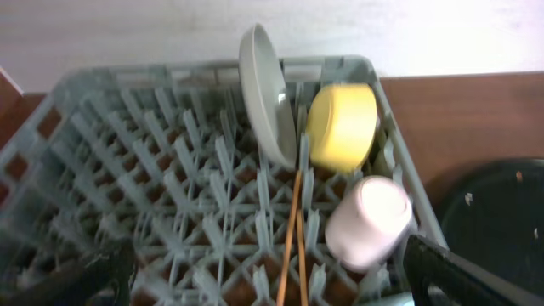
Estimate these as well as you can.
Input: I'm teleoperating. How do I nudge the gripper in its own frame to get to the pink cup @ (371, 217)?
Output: 91 millimetres to the right, 92 millimetres down, 132 millimetres forward
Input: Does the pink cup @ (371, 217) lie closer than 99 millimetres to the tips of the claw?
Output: no
